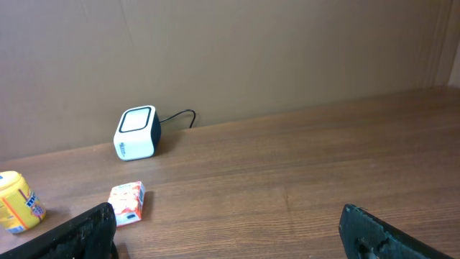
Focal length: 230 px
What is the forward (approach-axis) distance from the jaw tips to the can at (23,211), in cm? 21.2
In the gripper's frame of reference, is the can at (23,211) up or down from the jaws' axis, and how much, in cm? down: 20.8
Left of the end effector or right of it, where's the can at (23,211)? left
